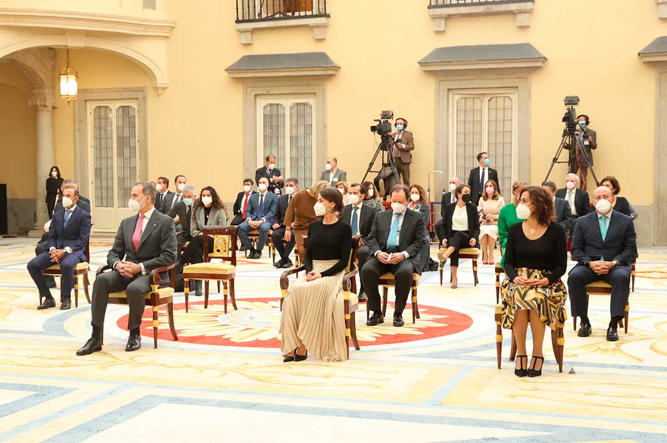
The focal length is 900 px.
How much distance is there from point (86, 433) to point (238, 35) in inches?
515

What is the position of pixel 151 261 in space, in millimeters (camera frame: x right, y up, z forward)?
(-1384, -305, 6836)

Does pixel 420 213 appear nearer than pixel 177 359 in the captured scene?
No

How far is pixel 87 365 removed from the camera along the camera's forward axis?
6125 millimetres

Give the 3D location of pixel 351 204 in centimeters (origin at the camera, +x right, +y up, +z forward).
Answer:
(19, 18, 928)

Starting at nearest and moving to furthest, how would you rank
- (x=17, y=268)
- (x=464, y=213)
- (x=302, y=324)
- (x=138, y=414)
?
(x=138, y=414)
(x=302, y=324)
(x=464, y=213)
(x=17, y=268)

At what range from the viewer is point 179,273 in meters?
9.96

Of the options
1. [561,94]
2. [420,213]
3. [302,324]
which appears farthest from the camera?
[561,94]

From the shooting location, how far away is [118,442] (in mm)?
4328

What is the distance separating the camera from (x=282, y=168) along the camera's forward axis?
16844 mm

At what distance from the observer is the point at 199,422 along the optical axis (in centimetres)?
468

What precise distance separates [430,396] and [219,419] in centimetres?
125

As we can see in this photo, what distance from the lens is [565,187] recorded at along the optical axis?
15008mm

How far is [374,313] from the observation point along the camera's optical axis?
7.71 m

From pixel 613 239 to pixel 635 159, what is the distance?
788 cm

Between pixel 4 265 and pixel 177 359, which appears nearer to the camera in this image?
pixel 177 359

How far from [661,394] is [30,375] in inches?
154

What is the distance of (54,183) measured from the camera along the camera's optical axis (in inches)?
689

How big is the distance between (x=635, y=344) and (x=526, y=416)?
231cm

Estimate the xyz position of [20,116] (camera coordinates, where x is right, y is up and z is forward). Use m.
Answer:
(-6.61, 2.22, 18.92)

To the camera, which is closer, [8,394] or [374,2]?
[8,394]

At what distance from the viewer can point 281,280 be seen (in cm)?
655

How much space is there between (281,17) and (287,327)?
437 inches
